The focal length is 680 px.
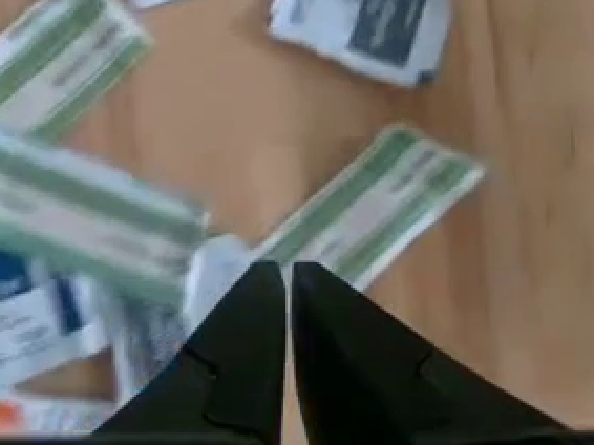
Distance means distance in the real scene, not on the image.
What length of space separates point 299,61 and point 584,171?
10.4 cm

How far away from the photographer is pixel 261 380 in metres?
0.07

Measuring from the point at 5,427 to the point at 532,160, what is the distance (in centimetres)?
18.7

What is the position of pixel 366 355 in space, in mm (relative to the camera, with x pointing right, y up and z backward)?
(7, -14, -75)

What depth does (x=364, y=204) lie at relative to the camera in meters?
0.22

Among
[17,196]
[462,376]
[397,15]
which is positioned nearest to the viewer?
[462,376]

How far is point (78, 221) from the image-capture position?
0.640ft

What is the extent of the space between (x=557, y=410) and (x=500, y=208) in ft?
0.22

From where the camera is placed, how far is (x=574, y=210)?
0.24m

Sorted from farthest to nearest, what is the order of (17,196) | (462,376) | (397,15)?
(397,15)
(17,196)
(462,376)

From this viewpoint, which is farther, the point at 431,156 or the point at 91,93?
the point at 431,156

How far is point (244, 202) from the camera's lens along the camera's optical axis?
0.695 feet

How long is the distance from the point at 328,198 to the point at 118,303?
2.86 inches

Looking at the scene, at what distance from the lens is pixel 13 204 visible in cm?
19.0

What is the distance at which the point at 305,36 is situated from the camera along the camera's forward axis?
0.21 meters

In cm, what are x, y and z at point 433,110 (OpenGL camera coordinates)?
(4.4, 3.7, -22.7)

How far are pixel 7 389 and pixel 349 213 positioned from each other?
11.7 cm

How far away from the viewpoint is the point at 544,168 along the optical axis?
0.24 meters

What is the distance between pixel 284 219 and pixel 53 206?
70 mm

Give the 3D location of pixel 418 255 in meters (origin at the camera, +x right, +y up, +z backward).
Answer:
(0.038, -0.010, -0.225)

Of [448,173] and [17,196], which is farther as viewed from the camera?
[448,173]

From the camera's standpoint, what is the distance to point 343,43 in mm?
217

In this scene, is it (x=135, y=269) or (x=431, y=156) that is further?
(x=431, y=156)
